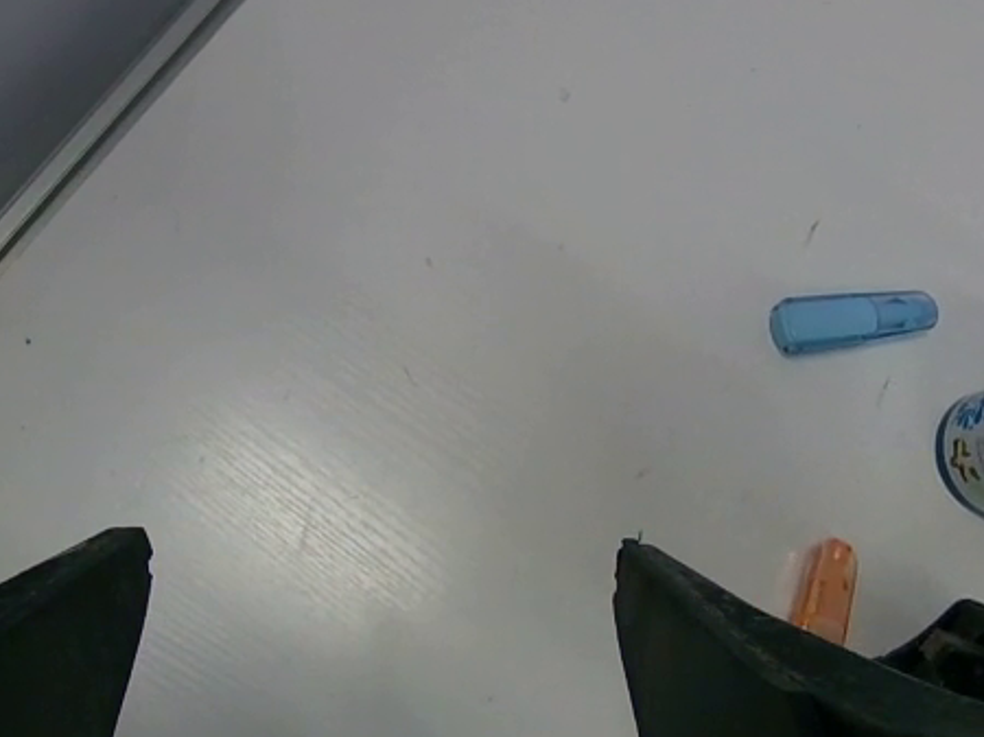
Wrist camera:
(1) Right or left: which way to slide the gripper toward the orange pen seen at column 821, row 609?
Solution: Right.
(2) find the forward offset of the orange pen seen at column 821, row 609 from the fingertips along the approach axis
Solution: 0.112 m.
